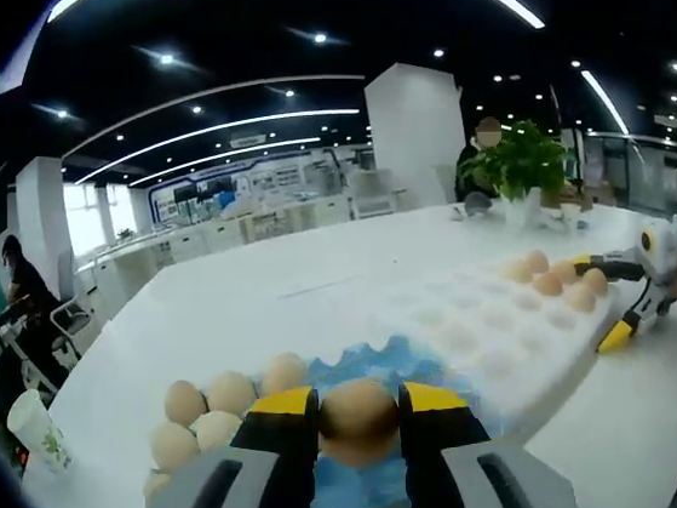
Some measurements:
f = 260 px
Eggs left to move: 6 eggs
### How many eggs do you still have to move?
You still have 6 eggs left to move.

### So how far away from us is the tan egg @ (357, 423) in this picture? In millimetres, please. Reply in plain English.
The distance between the camera and the tan egg @ (357, 423) comes out to 85mm.

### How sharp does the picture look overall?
Somewhat soft and blurry

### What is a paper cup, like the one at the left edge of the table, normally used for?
Holding drinks

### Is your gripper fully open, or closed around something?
Your gripper is closed around an egg.

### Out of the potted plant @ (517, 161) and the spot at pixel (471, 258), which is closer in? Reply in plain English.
Comparing the potted plant @ (517, 161) and the spot at pixel (471, 258), the smaller distance from the camera belongs to the spot at pixel (471, 258).

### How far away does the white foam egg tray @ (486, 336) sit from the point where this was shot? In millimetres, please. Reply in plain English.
The white foam egg tray @ (486, 336) has a depth from the camera of 198mm.

